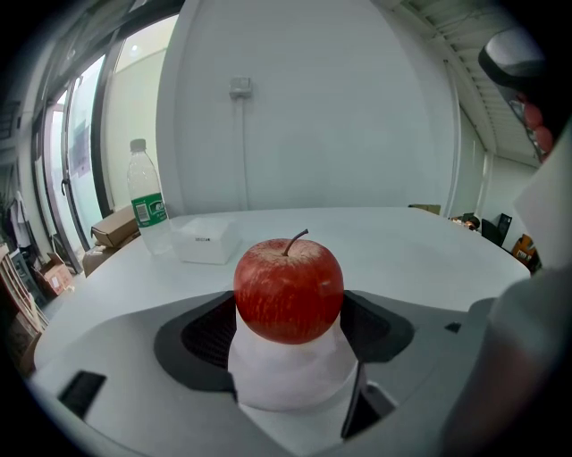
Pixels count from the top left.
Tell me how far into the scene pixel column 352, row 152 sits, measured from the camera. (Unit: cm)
From where the picture was taken, pixel column 352, row 152 is about 54.7 cm away.
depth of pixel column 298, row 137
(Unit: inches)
The depth of pixel column 298, row 137 is 19.4 in.
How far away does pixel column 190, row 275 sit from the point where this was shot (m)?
Pixel column 190, row 275 is at a depth of 0.175 m.
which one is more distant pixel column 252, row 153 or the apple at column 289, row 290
Measured from the camera, the farther of pixel column 252, row 153 and the apple at column 289, row 290 is pixel column 252, row 153.
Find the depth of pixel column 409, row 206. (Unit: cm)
The estimated depth of pixel column 409, row 206 from the camera is 74.3 cm.
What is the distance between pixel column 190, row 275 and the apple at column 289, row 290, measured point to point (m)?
The actual distance between pixel column 190, row 275 and the apple at column 289, row 290 is close to 0.195 m.
